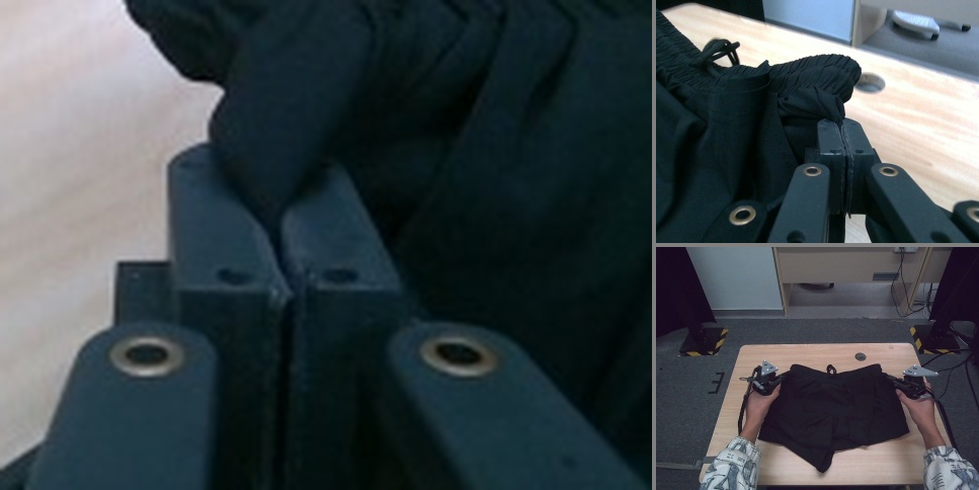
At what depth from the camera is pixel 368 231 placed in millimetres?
92

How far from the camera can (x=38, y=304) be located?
21.4 cm

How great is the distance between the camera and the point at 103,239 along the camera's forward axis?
0.227 metres

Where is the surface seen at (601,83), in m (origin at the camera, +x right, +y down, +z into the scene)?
(0.046, -0.028, 0.160)

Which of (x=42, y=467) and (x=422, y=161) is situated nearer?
(x=42, y=467)

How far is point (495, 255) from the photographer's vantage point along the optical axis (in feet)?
0.514

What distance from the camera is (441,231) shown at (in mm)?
151

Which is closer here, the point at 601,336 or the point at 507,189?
the point at 507,189

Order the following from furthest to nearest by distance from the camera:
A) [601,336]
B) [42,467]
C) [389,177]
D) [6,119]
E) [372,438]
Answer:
[6,119]
[601,336]
[389,177]
[372,438]
[42,467]

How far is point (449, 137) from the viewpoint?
15.2cm

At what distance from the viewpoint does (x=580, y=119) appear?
154mm

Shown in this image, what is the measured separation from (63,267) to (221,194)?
0.132 meters

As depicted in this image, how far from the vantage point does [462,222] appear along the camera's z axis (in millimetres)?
151

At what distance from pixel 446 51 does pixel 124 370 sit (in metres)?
0.098

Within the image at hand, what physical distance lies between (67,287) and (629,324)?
4.96 inches

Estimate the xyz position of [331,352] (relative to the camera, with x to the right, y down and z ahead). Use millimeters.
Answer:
(0, 10, 82)

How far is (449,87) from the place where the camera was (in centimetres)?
15.0

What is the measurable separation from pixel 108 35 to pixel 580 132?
0.165m

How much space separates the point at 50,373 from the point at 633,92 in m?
0.137

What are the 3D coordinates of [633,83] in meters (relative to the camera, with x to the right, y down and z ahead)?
(0.052, -0.028, 0.164)

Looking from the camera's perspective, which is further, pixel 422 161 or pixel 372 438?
pixel 422 161

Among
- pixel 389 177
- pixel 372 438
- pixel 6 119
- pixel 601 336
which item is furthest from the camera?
pixel 6 119
